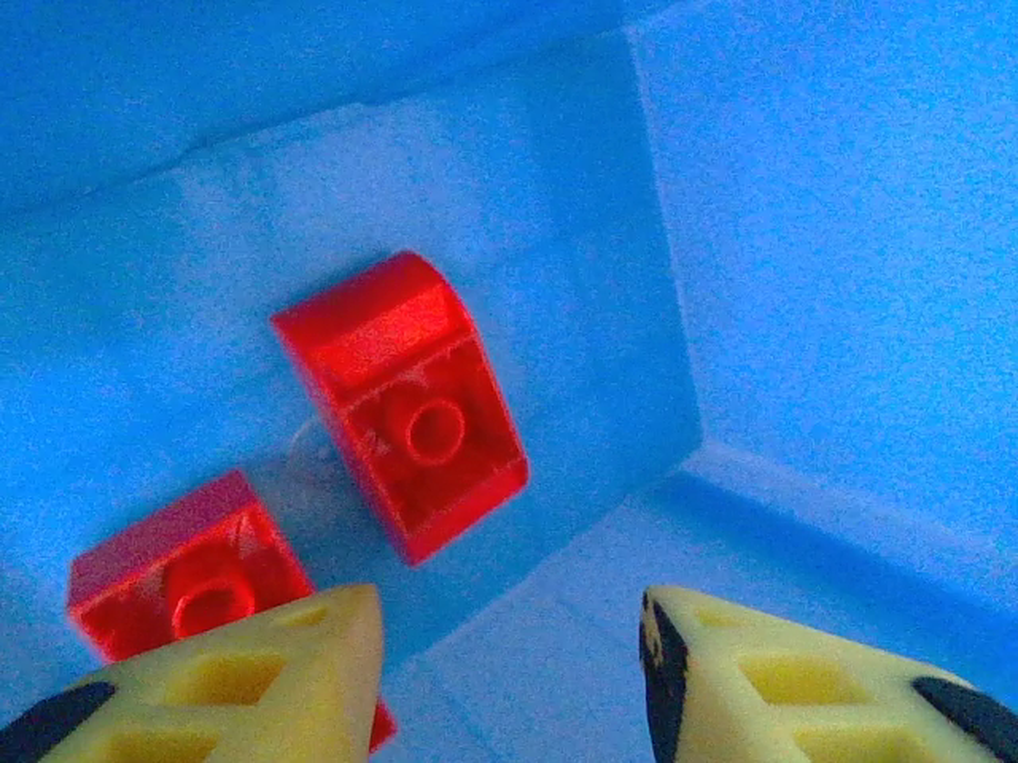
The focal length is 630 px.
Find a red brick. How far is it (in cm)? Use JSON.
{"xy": [406, 406], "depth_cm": 12.0}
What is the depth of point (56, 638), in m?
0.114
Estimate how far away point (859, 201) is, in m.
0.124
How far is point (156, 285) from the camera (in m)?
0.111
